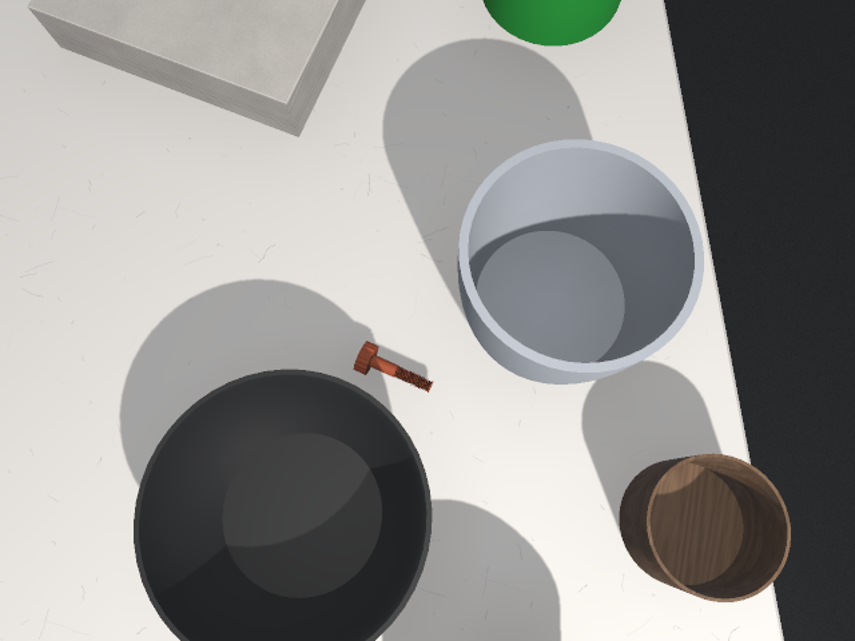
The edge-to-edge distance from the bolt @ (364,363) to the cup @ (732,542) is 0.097m.
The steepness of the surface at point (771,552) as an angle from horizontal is 90°.
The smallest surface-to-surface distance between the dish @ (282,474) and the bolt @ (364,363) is 0.020m.
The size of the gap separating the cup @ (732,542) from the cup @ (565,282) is 0.041m.
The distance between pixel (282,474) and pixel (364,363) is 0.060m.
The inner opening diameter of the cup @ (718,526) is 0.052m.
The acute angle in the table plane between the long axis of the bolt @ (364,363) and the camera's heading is 65°.
